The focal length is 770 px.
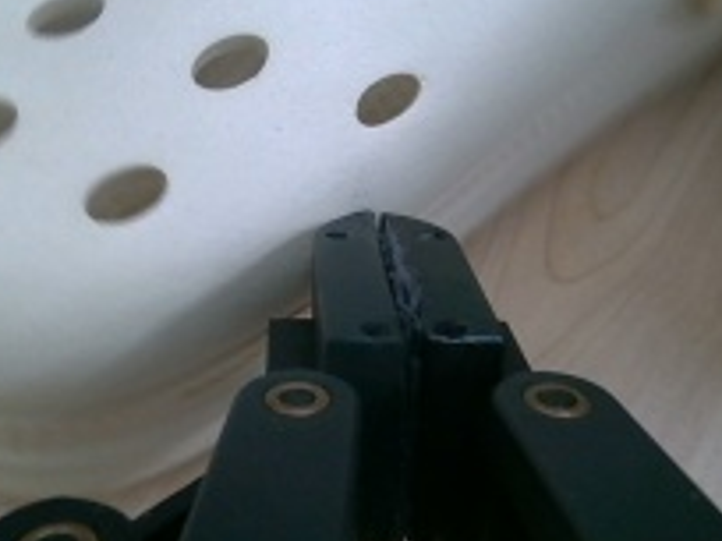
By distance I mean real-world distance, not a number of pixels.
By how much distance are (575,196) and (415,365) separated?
0.119 m

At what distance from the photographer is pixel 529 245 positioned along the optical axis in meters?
0.180

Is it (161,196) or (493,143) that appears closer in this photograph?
(161,196)

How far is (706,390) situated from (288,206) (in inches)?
4.88

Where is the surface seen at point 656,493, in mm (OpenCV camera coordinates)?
(23, 18, 62)

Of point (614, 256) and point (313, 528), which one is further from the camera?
point (614, 256)

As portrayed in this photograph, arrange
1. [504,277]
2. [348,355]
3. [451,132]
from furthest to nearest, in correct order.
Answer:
1. [504,277]
2. [451,132]
3. [348,355]

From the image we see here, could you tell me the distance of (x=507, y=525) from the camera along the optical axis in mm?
77

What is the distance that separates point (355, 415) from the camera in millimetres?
72

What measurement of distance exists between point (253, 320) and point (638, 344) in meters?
0.107

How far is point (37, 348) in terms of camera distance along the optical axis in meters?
0.092

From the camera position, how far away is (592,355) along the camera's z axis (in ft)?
0.575

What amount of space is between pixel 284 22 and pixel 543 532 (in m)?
0.075

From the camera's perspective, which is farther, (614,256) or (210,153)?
(614,256)

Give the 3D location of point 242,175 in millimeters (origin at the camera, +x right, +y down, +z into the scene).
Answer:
(-16, -12, 99)

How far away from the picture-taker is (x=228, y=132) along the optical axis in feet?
0.329

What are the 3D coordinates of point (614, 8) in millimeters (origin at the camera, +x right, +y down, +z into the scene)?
(45, -47, 142)

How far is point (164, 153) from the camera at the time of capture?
9.8 cm

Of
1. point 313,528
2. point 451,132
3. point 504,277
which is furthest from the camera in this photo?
point 504,277

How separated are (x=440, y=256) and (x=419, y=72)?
0.028 metres

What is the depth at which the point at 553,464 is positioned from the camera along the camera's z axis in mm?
65

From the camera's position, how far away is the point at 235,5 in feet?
0.353

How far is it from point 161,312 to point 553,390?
1.92 inches
